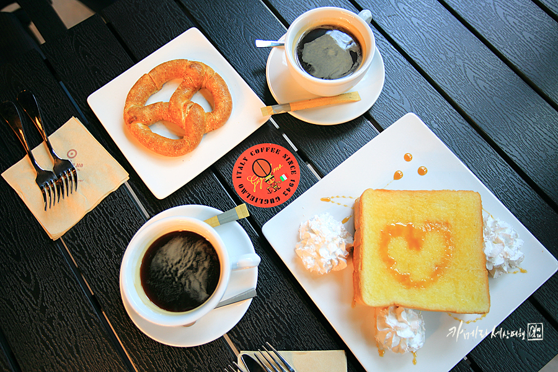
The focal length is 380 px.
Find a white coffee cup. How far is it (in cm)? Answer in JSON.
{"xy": [140, 251], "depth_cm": 36.2}
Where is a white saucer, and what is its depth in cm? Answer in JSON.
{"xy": [216, 315], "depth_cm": 39.9}
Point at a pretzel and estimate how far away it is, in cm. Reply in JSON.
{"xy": [177, 105], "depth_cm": 43.8}
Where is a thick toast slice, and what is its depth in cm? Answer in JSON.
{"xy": [421, 251], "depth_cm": 39.7}
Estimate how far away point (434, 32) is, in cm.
50.6
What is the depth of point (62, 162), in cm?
45.2
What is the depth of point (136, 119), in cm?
44.4
